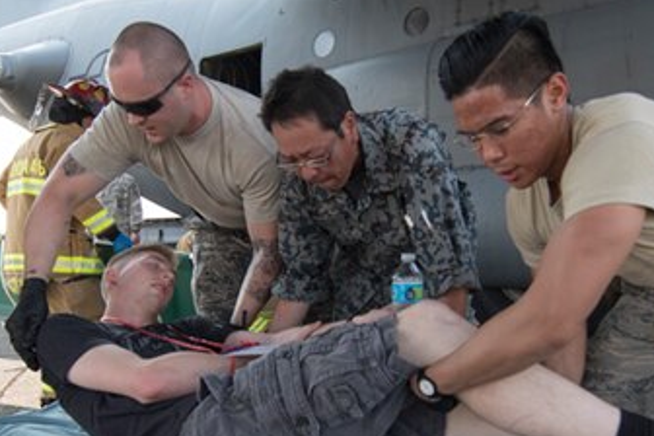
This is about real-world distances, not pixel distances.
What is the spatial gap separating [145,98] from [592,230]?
1.71m

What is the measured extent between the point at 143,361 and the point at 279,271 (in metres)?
1.19

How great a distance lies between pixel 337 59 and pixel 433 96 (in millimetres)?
994

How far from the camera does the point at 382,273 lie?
10.2 ft

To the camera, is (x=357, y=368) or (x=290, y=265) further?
(x=290, y=265)

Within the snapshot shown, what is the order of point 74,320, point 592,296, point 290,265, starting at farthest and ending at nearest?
point 290,265, point 74,320, point 592,296

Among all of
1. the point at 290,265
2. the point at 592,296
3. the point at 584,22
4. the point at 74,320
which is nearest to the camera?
the point at 592,296

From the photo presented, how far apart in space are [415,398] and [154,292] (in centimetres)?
124

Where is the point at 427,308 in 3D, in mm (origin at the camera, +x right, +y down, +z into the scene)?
(255, 239, 1973)

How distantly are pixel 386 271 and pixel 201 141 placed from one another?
2.97ft

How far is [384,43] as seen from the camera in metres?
5.80

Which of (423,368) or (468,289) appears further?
(468,289)

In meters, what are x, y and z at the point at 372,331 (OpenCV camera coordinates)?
(0.11, 0.29, 1.88)

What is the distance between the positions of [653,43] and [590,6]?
517mm

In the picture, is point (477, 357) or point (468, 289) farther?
point (468, 289)

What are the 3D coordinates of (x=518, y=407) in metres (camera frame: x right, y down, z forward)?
(0.46, 0.46, 1.82)

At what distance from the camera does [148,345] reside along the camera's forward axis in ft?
8.24

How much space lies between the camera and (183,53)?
291 centimetres

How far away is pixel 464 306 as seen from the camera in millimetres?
2748

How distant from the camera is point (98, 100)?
4515 millimetres

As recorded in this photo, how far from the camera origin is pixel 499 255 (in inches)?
201

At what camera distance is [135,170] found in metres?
7.37

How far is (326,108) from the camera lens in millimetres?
2636
